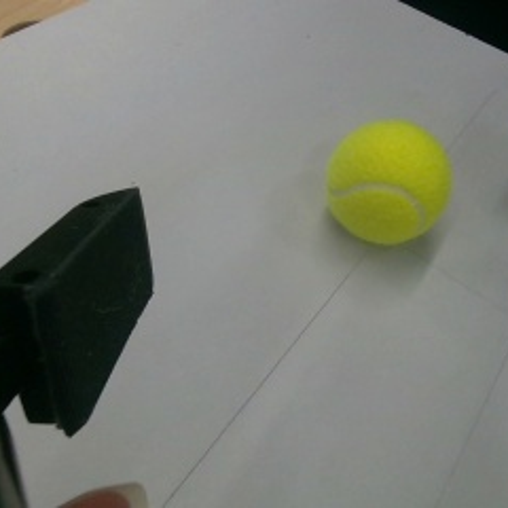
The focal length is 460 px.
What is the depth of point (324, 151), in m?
0.306
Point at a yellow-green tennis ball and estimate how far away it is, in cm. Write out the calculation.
Pixel: (388, 183)
Endpoints: (388, 121), (388, 244)
Span in pixels = 244 - 121 = 123 px
Real span ≈ 6.3 cm
Distance from the camera = focal length * real span / span in pixels = 460 * 6.3 / 123 = 23.6 cm
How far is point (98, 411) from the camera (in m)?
0.197
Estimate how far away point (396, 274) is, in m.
0.260
